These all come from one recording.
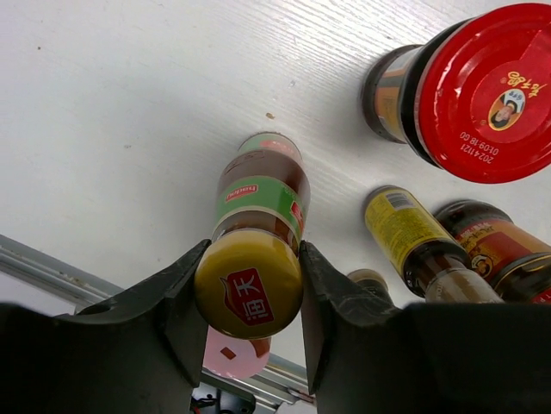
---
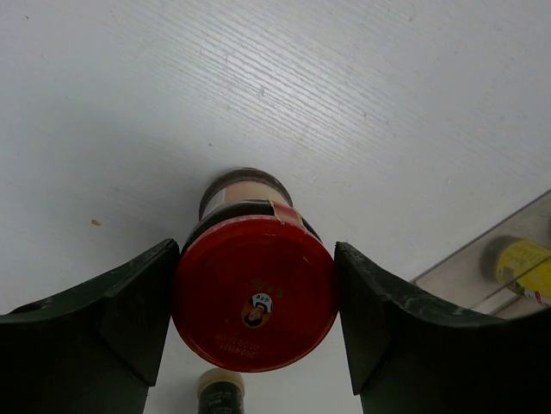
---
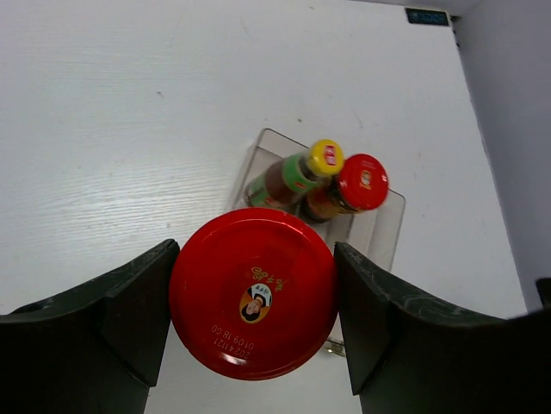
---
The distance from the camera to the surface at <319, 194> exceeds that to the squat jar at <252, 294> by 292 millimeters.
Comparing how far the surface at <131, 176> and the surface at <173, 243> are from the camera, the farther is the surface at <131, 176>.
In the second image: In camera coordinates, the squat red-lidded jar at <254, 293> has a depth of 124 millimeters.
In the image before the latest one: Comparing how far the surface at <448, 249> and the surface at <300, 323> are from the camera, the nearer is the surface at <300, 323>.
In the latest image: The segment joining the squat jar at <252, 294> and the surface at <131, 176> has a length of 350 millimeters.
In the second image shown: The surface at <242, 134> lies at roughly 244 millimeters from the camera.
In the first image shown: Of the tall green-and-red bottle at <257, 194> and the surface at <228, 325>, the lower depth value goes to the surface at <228, 325>.
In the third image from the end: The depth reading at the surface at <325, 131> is 265 millimeters.
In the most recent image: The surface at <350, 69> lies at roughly 570 millimeters from the camera.
